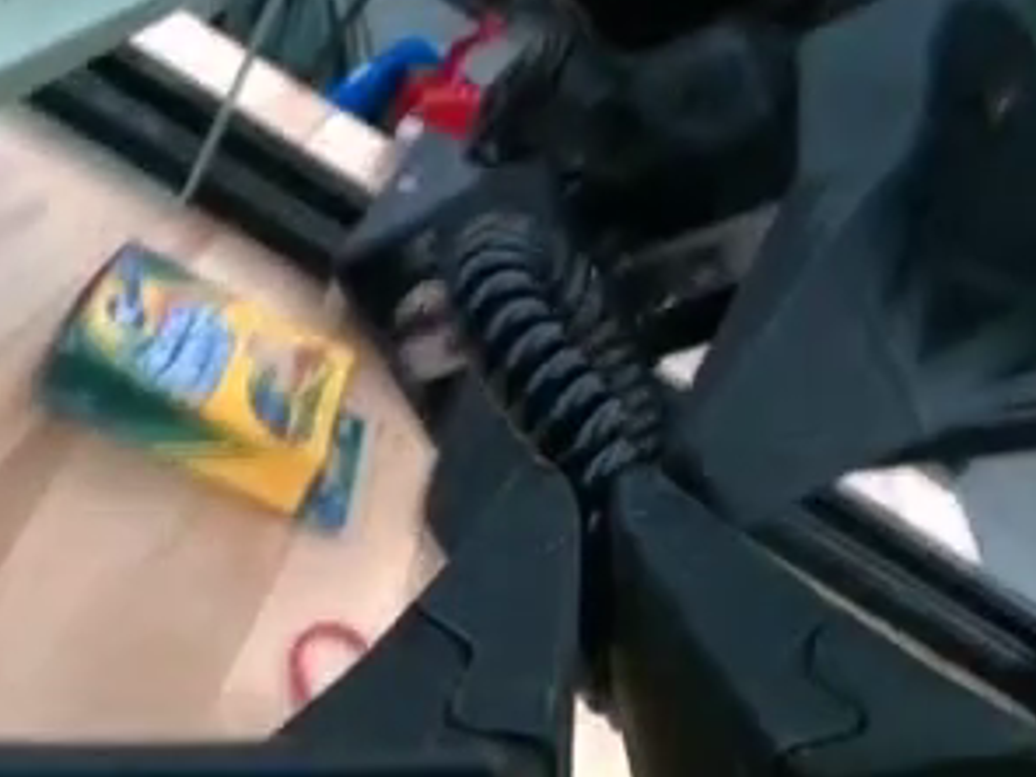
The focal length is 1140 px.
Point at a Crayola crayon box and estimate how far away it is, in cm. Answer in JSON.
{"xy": [187, 372], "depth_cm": 39.3}
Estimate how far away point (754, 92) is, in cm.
19.2
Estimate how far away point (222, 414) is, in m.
0.39
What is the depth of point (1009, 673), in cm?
57.1
